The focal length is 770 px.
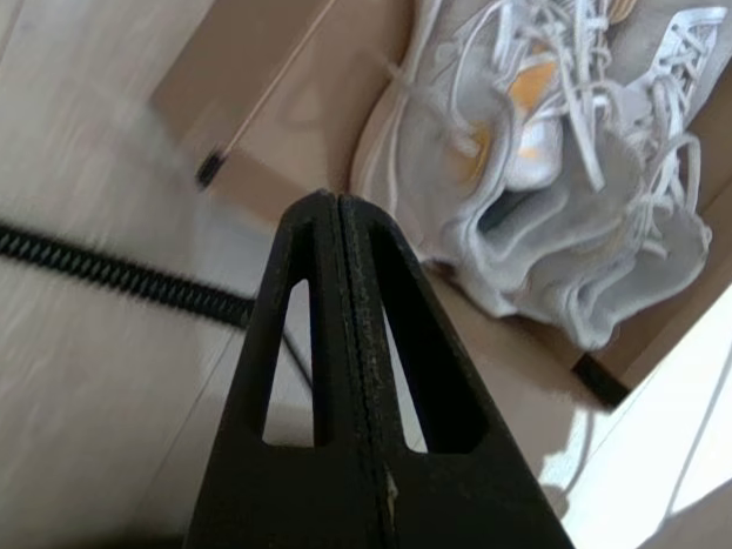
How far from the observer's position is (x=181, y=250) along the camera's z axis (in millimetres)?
477

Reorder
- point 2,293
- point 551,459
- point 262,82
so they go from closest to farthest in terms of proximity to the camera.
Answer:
point 262,82 < point 2,293 < point 551,459

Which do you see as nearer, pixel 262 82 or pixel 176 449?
pixel 262 82

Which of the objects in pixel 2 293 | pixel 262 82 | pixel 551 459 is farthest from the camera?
pixel 551 459

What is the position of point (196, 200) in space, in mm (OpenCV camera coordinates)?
(-107, -47, 467)

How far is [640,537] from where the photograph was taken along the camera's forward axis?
74.4 cm

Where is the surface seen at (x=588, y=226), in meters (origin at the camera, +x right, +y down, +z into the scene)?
(0.110, -0.025, 0.402)

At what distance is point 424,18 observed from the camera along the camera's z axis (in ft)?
1.158

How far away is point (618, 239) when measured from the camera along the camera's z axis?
40.6 cm

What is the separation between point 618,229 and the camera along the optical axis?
40.7 cm

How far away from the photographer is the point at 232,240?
0.487 metres

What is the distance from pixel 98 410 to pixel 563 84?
36.4cm

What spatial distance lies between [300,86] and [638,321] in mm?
240

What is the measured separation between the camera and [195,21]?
0.420m

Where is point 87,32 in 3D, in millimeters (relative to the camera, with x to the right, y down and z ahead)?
(-152, -132, 396)

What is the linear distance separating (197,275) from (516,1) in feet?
0.831

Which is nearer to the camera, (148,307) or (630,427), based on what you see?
(148,307)

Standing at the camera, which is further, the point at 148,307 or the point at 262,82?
the point at 148,307

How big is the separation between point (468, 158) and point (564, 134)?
5.4cm

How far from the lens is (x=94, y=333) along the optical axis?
19.14 inches

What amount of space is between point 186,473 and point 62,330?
161 millimetres

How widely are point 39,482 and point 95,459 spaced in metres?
0.043

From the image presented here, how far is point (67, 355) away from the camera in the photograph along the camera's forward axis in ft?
1.594
